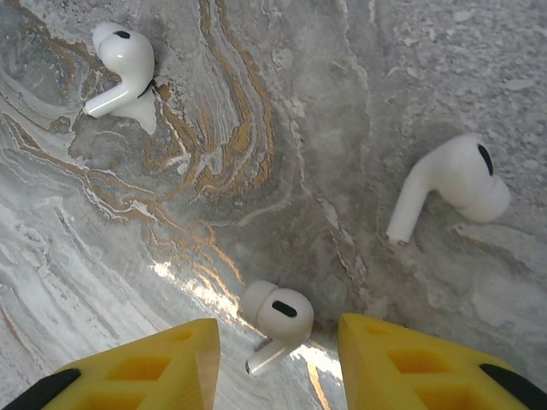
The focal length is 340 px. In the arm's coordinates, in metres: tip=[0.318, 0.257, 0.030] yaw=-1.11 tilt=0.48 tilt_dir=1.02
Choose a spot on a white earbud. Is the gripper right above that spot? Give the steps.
White earbud: pixel (282, 313)
Where the gripper would land: (278, 331)
Error right in the picture ≈ 0.001 m
Error up in the picture ≈ 0.005 m
Picture right, in the arm's axes = (cos(yaw), sin(yaw)) = (cos(-1.11), sin(-1.11)) = (0.445, -0.896)
Picture up, in the arm's axes = (-sin(yaw), cos(yaw)) = (0.896, 0.445)
Move = error right · picture right + error up · picture up = 0.001 · (0.445, -0.896) + 0.005 · (0.896, 0.445) = (0.005, 0.001) m
Goal = tip + move = (0.318, 0.257) + (0.005, 0.001) = (0.323, 0.258) m
Length of the move = √(0.005² + 0.001²) = 0.005 m
Lined up (within 0.02 m)? 0.005 < 0.02, so yes
